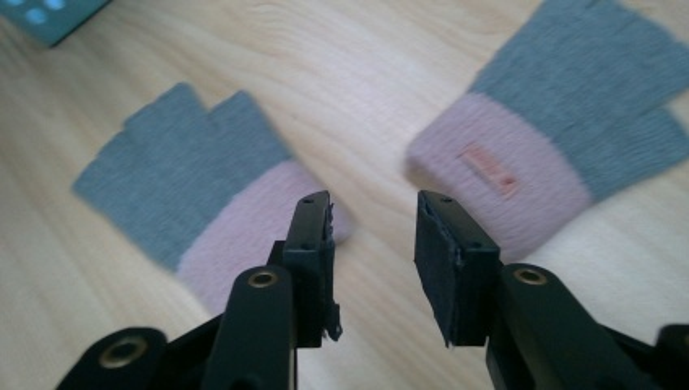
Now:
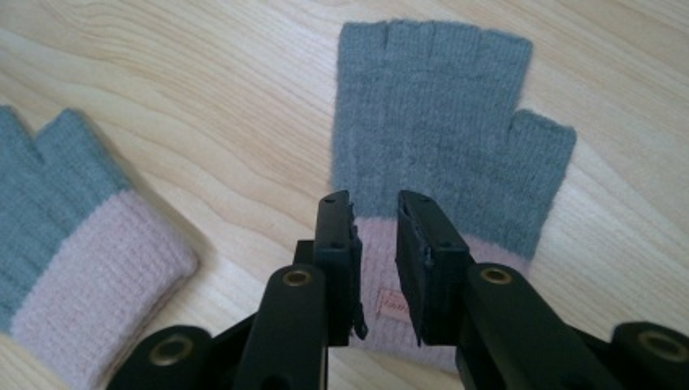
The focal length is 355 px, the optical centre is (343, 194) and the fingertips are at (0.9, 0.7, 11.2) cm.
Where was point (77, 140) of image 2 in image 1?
[249, 115]
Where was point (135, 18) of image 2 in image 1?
[305, 26]
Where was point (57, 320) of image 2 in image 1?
[223, 262]
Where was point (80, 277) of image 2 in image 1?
[249, 227]
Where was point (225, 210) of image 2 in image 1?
[372, 190]
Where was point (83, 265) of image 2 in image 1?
[252, 218]
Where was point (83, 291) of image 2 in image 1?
[251, 240]
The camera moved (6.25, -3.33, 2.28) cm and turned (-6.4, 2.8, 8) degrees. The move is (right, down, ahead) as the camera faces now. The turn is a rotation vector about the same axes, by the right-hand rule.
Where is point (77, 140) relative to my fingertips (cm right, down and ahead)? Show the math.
Same point in image 1: (249, 115)
Lens distortion: small
Corrected for the turn = (249, 115) rotated by (6.4, -2.8, -8) degrees = (214, 87)
Parallax in x = 214 - 77 = 137 px
Pixels from centre = 214 - 343 = -129 px
Depth = (focal length * move right - pixels from centre * move ahead) / parallax = (355 * 6.25 - (-129) * 2.28) / 137 = (2218.75 - (-294.12)) / 137 = 2512.87 / 137 = 18.3 cm
Right of the camera: about -13.9 cm
Down from the camera: about -2.8 cm
Offset = (right, down, depth) - fingertips = (-13.9, -2.8, 18.3) - (0.9, 0.7, 11.2) = (-14.8, -3.5, 7.1) cm
Between the fingers? no
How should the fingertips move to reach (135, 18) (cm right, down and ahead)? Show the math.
Same point in image 1: (305, 26)
Lens distortion: small
Corrected for the turn = (305, 26) rotated by (6.4, -2.8, -8) degrees = (257, -18)
Parallax in x = 257 - 135 = 122 px
Pixels from centre = 257 - 343 = -86 px
Depth = (focal length * move right - pixels from centre * move ahead) / parallax = (355 * 6.25 - (-86) * 2.28) / 122 = (2218.75 - (-196.08)) / 122 = 2414.83 / 122 = 19.8 cm
Right of the camera: about -11.8 cm
Down from the camera: about -10.0 cm
Offset = (right, down, depth) - fingertips = (-11.8, -10.0, 19.8) - (0.9, 0.7, 11.2) = (-12.7, -10.7, 8.6) cm
Between the fingers? no
